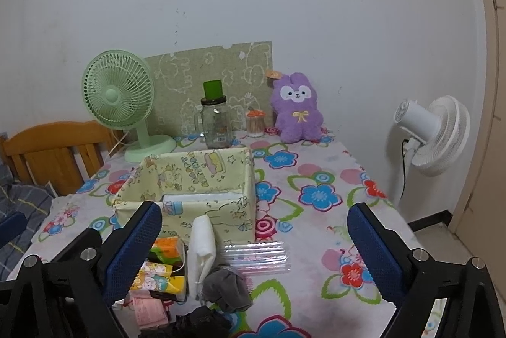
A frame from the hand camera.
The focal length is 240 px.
Which way would a fan aimed from the pink packet at (151, 314) at the purple plush rabbit at (299, 120) push the air, right or left as seen by the camera?
Right.
After a quarter turn to the right, which edge would the wooden bed headboard at (55, 150) be closer to, the bottom or top?
Top.
If the pink packet at (151, 314) were slid straight up to the top edge of the photo, would it still be in the right half?
No.
To set a cup down as far from the wooden bed headboard at (55, 150) as possible, which side of the image should it go on, left or right?
Right.
Would a camera move just long enough to touch the pink packet at (151, 314) be too short to touch the purple plush rabbit at (299, 120)?
Yes.
